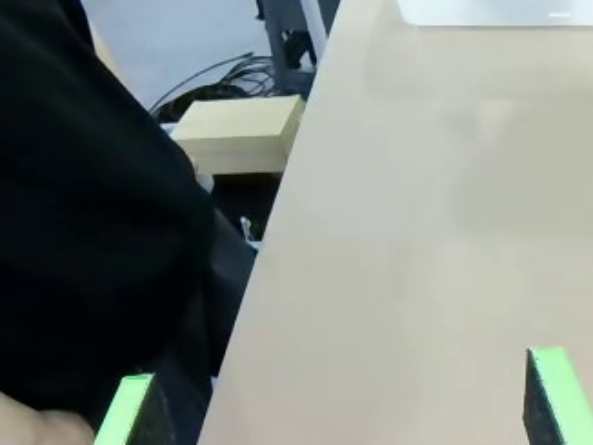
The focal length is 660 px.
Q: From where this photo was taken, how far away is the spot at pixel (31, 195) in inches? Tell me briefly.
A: I'd estimate 20.3 inches.
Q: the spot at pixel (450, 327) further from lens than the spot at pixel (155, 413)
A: yes
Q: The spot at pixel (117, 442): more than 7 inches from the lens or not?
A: no
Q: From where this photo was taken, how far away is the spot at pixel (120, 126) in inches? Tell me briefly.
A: Estimated at 23.4 inches.
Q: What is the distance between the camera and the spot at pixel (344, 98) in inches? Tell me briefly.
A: That's 27.9 inches.
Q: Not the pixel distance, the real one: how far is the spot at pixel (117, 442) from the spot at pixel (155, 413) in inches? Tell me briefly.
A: Somewhere around 0.8 inches.
